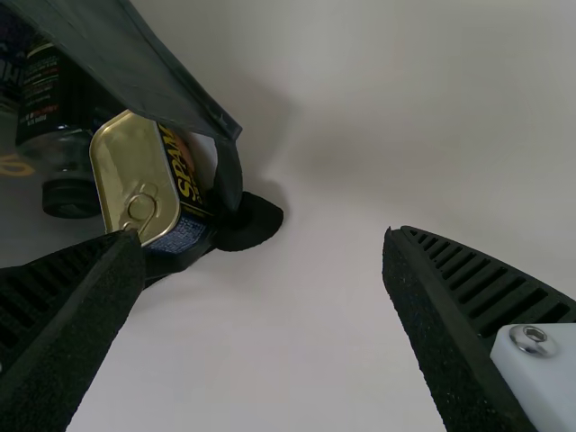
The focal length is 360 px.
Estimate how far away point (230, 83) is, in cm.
28.2
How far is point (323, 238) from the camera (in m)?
0.234
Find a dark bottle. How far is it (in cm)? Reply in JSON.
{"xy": [65, 107], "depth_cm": 24.8}
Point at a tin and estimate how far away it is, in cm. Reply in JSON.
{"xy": [150, 193], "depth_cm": 22.5}
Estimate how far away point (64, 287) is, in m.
0.082
